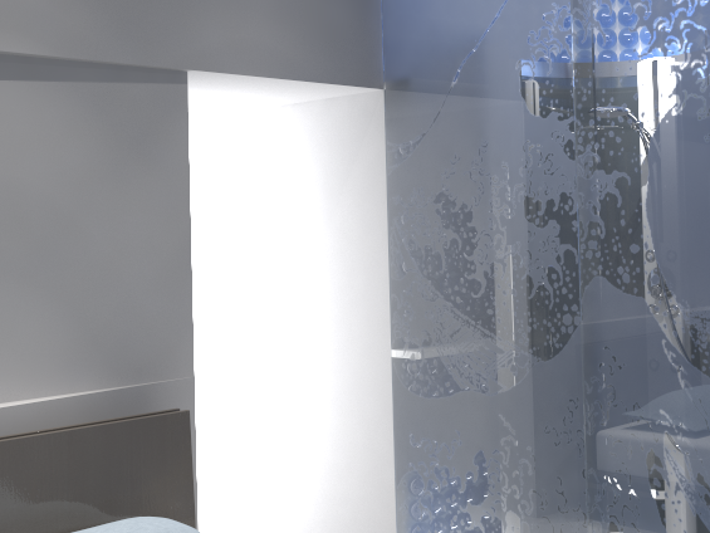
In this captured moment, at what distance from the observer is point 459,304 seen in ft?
14.4

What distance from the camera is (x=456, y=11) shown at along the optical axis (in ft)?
14.2

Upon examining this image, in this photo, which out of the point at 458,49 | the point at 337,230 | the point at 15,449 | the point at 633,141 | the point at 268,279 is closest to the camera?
the point at 15,449

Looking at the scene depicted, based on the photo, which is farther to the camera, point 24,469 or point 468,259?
point 468,259

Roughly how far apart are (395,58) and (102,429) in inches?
76.1

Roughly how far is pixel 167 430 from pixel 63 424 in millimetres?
325

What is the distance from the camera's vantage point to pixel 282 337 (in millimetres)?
5303

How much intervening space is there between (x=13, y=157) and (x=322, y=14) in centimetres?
141

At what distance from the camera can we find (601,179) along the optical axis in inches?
150

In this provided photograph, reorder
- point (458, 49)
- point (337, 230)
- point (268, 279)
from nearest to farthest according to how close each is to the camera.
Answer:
point (458, 49) → point (337, 230) → point (268, 279)

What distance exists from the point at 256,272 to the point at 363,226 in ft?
2.64

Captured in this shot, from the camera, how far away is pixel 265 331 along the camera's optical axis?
212 inches

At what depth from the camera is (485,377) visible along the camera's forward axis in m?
4.31

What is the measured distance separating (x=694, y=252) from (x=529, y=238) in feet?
2.37

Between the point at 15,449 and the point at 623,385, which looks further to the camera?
the point at 623,385

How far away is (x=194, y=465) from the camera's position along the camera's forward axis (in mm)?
4112

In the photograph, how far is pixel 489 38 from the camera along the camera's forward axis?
4207mm

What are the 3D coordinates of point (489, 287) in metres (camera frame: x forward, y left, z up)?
(4.27, -0.52, -0.08)

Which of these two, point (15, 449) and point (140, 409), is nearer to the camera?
point (15, 449)

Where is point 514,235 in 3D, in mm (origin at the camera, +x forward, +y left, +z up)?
(4162, -600, 115)

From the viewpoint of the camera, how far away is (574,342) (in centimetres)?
397

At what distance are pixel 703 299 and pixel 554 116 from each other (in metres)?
0.89

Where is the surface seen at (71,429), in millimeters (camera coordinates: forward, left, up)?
(3568, 865, -495)
